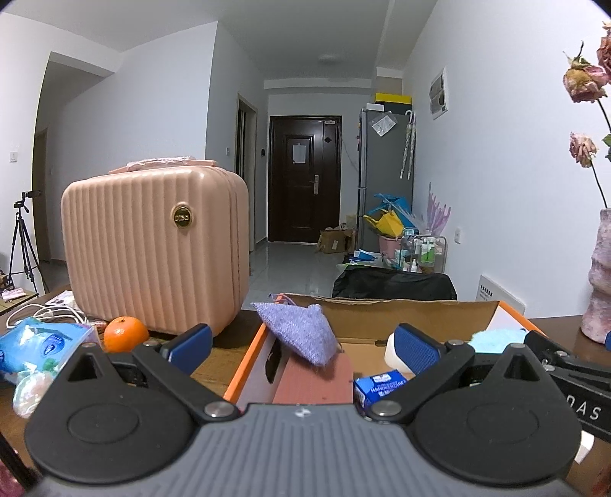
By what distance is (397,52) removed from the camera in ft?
8.176

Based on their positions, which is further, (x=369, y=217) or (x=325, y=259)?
(x=325, y=259)

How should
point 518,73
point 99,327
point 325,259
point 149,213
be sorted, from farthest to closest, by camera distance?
1. point 325,259
2. point 518,73
3. point 99,327
4. point 149,213

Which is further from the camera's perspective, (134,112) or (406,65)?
(406,65)

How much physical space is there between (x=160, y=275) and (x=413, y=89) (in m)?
3.075

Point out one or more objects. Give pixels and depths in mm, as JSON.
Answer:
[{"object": "purple pouch", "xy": [296, 332], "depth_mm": 271}, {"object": "cardboard box", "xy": [416, 312], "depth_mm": 367}]

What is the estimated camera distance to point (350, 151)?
171.49 inches

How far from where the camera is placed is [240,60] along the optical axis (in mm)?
2820

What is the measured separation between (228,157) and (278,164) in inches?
64.94

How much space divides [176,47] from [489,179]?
9.951 ft

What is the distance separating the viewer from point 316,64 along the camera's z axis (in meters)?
3.341

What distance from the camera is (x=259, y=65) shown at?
3.380 m

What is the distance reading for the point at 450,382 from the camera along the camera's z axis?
0.236 ft

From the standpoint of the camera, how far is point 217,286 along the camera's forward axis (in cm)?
34.5

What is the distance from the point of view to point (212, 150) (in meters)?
2.552

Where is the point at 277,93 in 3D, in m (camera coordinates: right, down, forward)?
(-0.444, -2.678, 4.157)

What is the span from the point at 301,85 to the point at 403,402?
4695 millimetres

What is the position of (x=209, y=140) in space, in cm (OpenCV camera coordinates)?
(-89.9, -109.5, 245.0)
